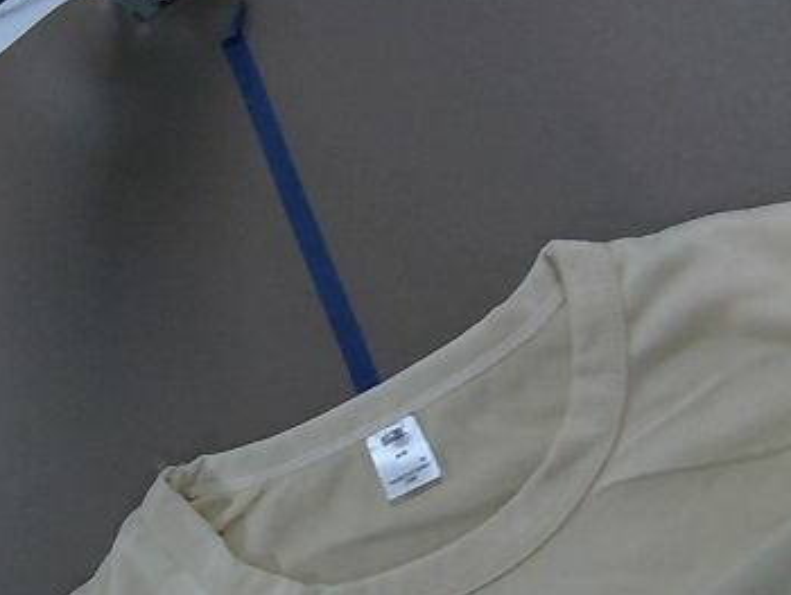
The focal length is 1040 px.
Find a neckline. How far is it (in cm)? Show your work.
Position in the image: (572, 274)
Endpoints: (370, 389), (485, 584)
Apparent size = √((485 - 370)² + (584 - 389)²) = 226 px
Physical size ≈ 8.0 cm
Distance from the camera = focal length · physical size / apparent size = 1040 · 8.0 / 226 = 36.8 cm
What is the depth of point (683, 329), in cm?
34.0
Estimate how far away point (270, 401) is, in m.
0.400
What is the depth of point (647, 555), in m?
0.335
